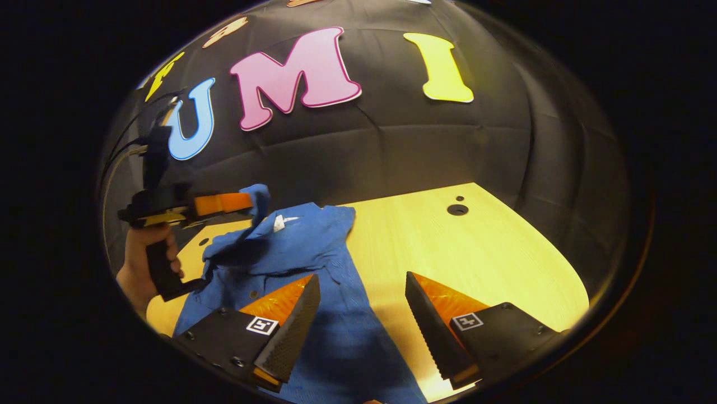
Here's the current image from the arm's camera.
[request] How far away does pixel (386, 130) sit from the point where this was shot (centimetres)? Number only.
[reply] 41.5
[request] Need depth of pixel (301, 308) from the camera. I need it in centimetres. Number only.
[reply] 9.1
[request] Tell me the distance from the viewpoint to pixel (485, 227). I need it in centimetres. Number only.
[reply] 29.6
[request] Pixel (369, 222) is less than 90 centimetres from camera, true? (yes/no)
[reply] Yes.
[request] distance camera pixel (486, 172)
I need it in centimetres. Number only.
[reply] 47.7
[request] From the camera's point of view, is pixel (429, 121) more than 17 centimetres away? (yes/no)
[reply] Yes.
